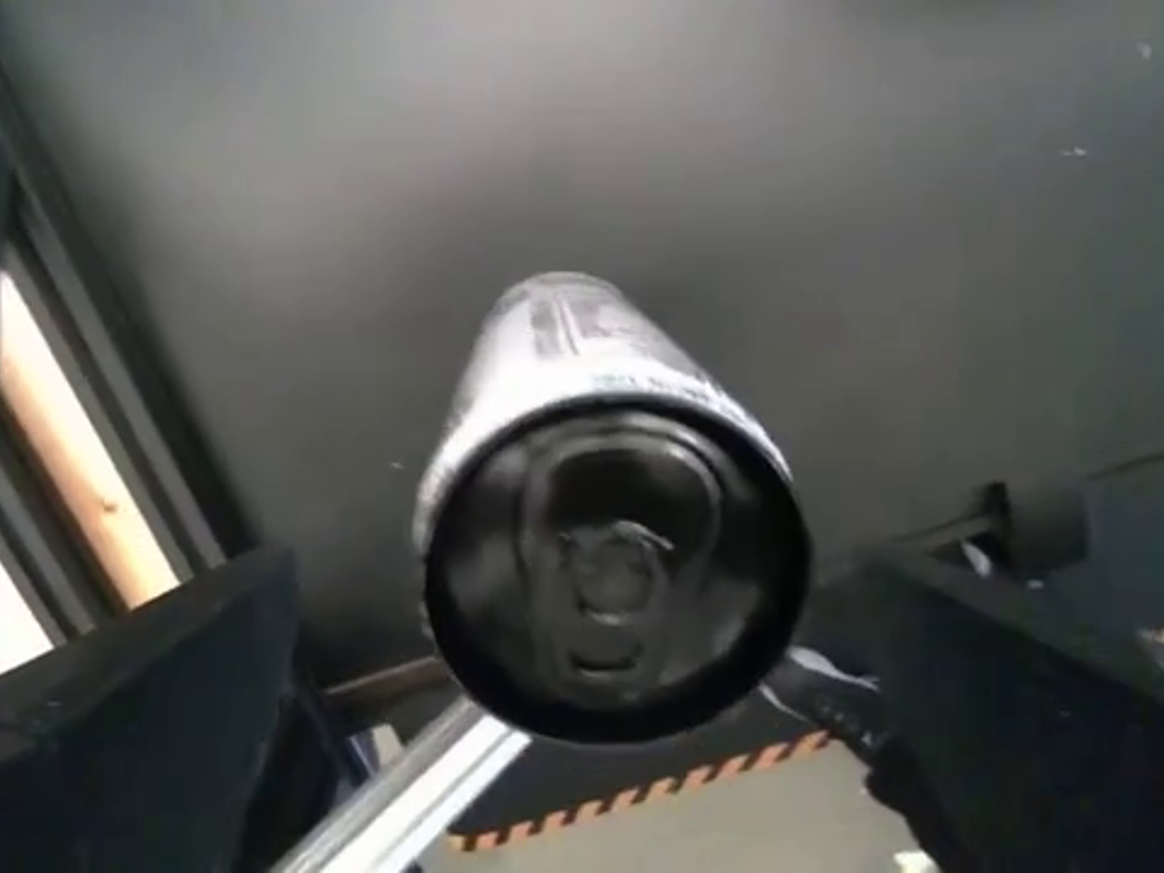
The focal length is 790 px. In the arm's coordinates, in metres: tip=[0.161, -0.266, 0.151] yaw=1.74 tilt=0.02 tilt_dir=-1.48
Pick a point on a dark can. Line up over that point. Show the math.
Dark can: at (602, 534)
Spot straight below the gripper: (569, 565)
Error right in the image ≈ 0.005 m
Error up in the image ≈ 0.004 m
Image right, in the arm's axes = (cos(yaw), sin(yaw)) = (cos(1.74), sin(1.74)) = (-0.168, 0.986)
Image up, in the arm's axes = (-sin(yaw), cos(yaw)) = (-0.986, -0.168)
Move = error right × image right + error up × image up = 0.005 × (-0.168, 0.986) + 0.004 × (-0.986, -0.168) = (-0.005, 0.004) m
Goal = tip + move = (0.161, -0.266) + (-0.005, 0.004) = (0.156, -0.262) m
Distance to move = √((-0.005)² + 0.004²) = 0.006 m
Lined up already (within 0.02 m)? 0.006 < 0.02, so yes
